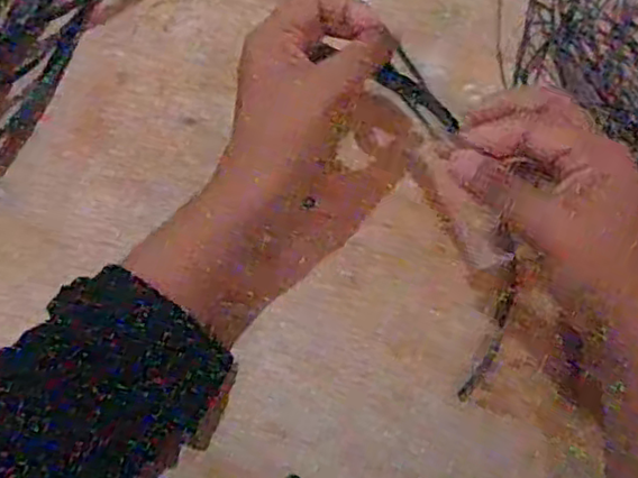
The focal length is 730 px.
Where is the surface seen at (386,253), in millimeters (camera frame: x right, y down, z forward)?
(40, 8, 425)

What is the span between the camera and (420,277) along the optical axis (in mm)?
420

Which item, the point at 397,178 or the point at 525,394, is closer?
the point at 525,394

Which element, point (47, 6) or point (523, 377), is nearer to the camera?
point (523, 377)

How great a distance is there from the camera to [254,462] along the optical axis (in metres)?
0.393

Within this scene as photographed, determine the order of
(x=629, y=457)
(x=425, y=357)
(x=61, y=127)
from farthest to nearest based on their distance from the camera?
1. (x=61, y=127)
2. (x=425, y=357)
3. (x=629, y=457)

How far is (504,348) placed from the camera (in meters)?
0.398

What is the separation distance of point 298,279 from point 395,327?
6.2 centimetres

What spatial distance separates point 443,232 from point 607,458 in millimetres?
147

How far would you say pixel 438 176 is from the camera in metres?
0.428

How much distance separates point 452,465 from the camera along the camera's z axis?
0.387 m

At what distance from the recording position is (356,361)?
411mm

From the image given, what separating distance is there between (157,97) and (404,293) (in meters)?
0.196

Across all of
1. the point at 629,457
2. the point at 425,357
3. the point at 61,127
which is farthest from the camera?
the point at 61,127

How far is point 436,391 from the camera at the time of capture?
401 mm

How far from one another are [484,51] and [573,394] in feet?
0.711

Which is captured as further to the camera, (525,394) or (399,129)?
(399,129)

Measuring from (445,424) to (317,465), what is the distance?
2.84 inches

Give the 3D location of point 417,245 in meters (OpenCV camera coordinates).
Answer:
(0.057, 0.004, 0.424)

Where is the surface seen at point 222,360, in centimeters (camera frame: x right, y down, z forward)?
(-5.3, 6.7, 40.4)

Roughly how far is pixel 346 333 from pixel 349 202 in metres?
0.076

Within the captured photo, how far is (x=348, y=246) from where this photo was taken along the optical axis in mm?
427

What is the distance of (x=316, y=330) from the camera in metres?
0.417
